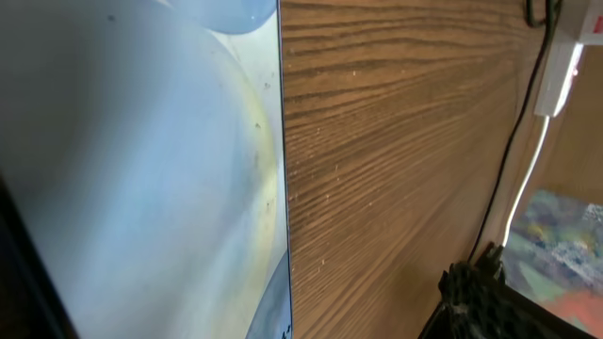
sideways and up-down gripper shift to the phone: Left by 4.0 centimeters, up by 3.0 centimeters.
